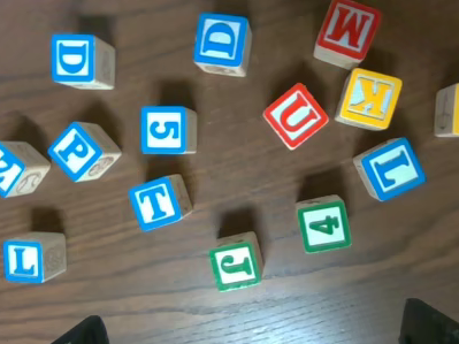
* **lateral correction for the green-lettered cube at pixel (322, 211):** Right.
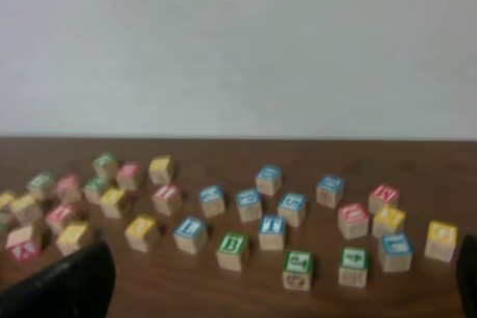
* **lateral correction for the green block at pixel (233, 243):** Left.
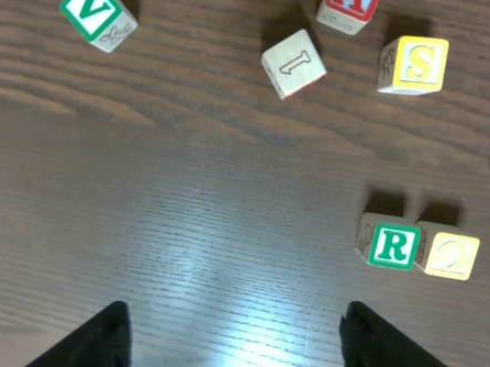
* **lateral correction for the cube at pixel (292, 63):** Right.
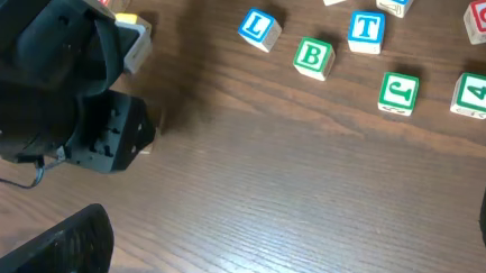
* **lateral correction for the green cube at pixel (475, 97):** Right.
